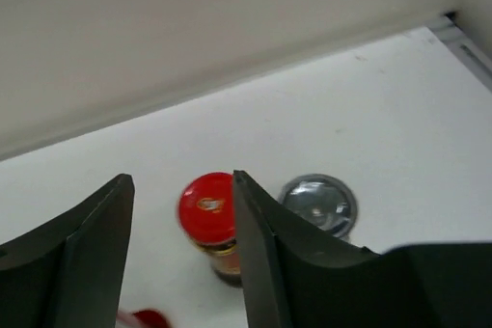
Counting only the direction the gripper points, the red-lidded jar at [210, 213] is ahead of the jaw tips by 6.9 centimetres.
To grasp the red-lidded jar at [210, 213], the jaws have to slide right.
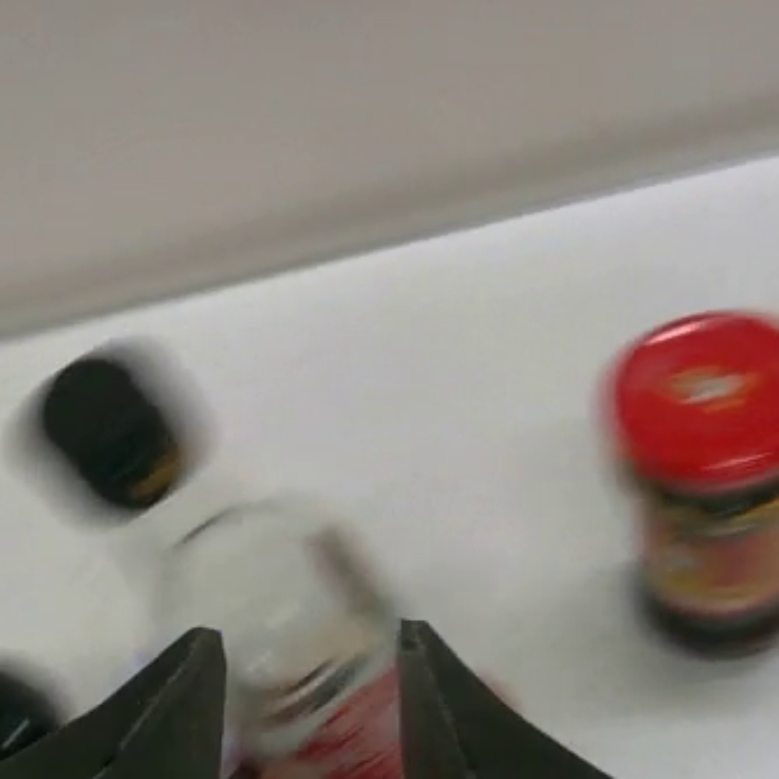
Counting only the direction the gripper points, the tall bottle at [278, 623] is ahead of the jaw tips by 5.4 centimetres.
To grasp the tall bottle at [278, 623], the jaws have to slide left.
